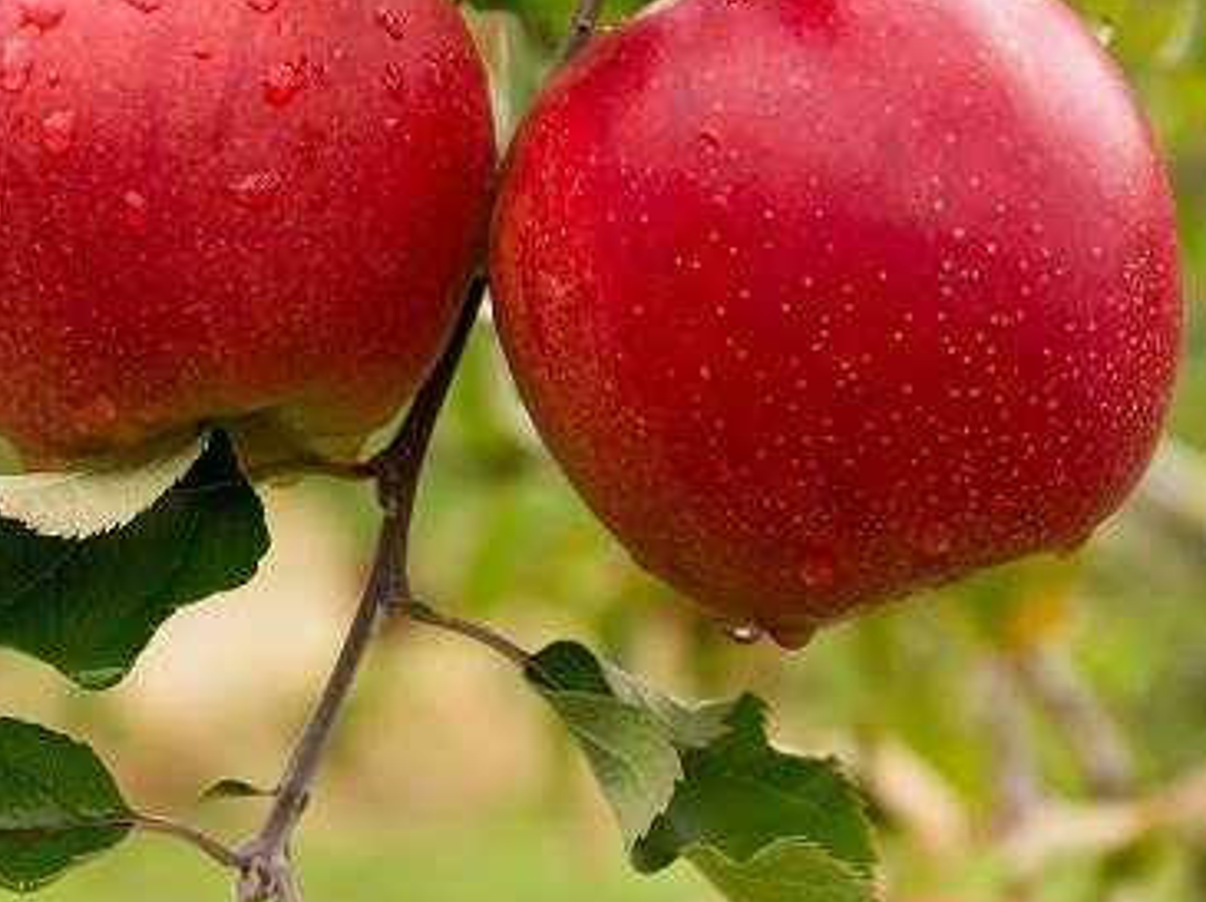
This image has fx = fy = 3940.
In three-dimensional space, how far apart are point <857, 563> and the red apple located at <844, 279> (mm)? That's roughly 36 mm.
Please tell me the depth of point <1045, 249> as seen from the camera. Give it in mm. Its depth is about 455 mm.
Tell me the distance from the viewpoint to the red apple located at <844, 279>. Give it in mm. It's roughly 450 mm from the lens.
Estimate the camera's range to point <259, 252>. Give it in mm. Depth: 464 mm.
what is distance of point <857, 563> to the camera
Give it in mm. Looks like 464 mm.
please estimate depth for point <113, 421>
Give it in mm. 480 mm or so.
